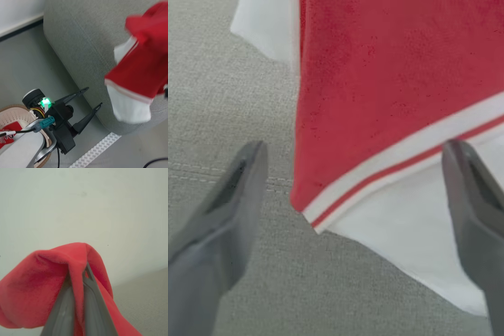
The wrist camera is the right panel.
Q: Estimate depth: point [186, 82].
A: 34.8 centimeters
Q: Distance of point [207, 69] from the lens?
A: 36.1 centimeters
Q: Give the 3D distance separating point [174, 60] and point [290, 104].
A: 11.1 centimeters
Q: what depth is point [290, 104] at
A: 34.3 centimeters
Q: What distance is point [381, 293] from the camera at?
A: 31.5 centimeters
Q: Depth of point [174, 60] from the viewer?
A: 36.7 centimeters
